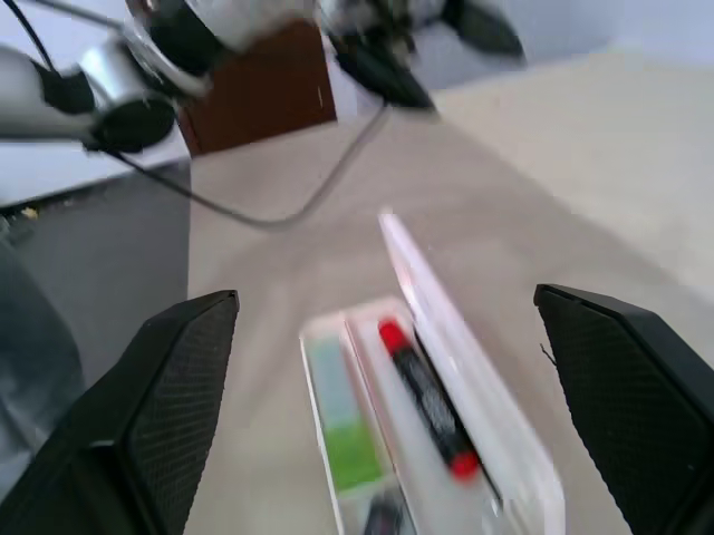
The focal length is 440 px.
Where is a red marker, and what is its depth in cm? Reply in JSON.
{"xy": [447, 431], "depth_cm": 26.0}
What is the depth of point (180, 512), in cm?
6.8
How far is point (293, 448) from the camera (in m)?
0.273
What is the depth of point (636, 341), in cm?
6.9
